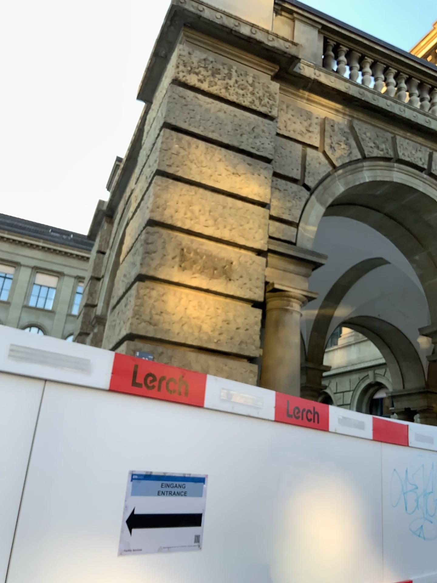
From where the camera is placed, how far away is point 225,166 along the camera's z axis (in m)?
4.69

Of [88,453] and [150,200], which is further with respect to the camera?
[150,200]

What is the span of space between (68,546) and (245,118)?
14.0 ft

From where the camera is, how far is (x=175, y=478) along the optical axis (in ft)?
6.67

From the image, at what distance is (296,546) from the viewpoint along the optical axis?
2.50 m

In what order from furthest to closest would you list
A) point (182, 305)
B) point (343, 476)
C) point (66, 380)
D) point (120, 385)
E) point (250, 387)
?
point (182, 305) > point (343, 476) > point (250, 387) > point (120, 385) > point (66, 380)

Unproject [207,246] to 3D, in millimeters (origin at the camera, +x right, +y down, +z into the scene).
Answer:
(-94, -351, 4359)

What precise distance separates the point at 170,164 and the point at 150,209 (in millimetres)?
510

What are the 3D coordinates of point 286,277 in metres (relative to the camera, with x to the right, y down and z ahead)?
(0.69, -0.07, 4.88)

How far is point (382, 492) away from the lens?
3.18 metres

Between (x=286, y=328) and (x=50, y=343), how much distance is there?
3.20 m

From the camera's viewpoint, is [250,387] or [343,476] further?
[343,476]

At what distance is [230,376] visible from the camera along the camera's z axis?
4.10 m

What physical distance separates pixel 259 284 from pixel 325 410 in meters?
1.75

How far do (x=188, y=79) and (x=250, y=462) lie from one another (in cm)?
381

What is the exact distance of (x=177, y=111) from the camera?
185 inches

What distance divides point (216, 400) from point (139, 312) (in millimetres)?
1886

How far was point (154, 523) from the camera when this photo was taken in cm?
193

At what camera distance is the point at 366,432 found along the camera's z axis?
3.14m

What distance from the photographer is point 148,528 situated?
1903 mm

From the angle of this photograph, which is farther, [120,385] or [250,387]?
[250,387]

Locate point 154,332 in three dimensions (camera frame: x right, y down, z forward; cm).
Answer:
(-51, 38, 394)

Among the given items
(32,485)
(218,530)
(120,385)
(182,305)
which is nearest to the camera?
(32,485)
